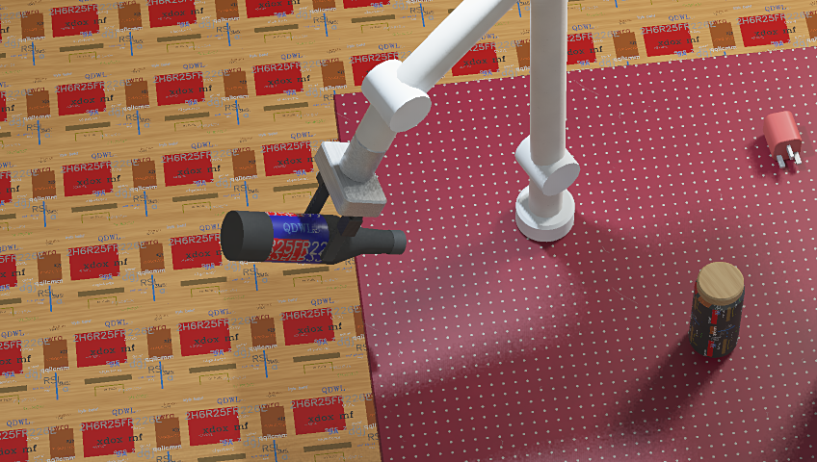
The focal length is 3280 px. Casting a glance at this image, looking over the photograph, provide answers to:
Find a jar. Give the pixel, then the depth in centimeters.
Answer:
(717, 310), 400.3 centimeters

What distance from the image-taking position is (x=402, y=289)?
4.161 meters

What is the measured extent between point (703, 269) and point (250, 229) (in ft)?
1.875

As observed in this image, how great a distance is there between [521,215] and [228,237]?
0.467 metres

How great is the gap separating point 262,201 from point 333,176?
3.930 ft

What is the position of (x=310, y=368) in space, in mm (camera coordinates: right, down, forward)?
(-145, 204, 4869)

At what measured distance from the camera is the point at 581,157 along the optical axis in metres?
4.274

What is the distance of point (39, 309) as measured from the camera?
4930 millimetres

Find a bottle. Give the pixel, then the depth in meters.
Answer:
[298,238], 3.888 meters

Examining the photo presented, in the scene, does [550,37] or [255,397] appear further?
[255,397]

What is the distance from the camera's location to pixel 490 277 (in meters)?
4.170

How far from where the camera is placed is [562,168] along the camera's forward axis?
4081mm

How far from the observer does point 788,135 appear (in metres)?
4.238

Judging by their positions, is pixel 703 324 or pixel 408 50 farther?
pixel 408 50

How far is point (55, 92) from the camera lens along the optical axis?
5.156m

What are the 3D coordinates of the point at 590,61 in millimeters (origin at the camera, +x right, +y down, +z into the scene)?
(287, -269, 5184)

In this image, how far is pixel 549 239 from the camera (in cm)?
419.1

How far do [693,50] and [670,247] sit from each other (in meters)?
1.053

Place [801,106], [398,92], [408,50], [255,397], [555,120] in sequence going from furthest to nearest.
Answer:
[408,50] → [255,397] → [801,106] → [555,120] → [398,92]
